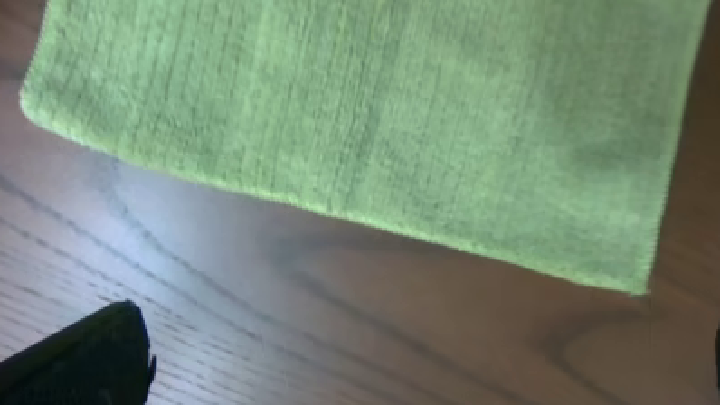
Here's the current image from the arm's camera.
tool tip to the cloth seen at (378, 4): 207 millimetres.
